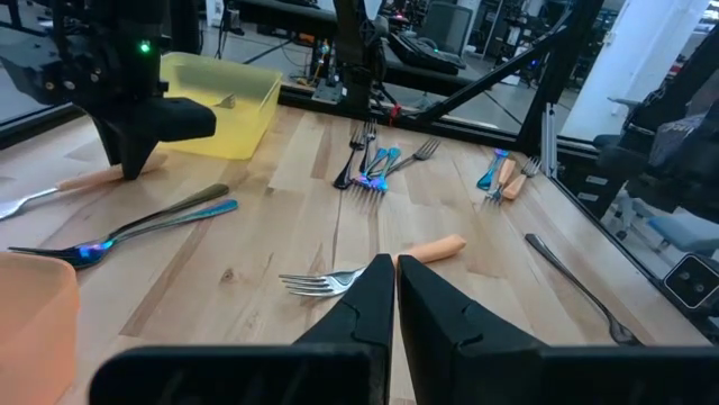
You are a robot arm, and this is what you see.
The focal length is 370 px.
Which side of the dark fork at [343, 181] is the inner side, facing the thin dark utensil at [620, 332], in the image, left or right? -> Right.
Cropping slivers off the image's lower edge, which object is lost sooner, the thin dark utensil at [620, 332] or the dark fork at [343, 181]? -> The thin dark utensil.
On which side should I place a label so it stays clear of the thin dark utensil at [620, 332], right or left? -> Left.
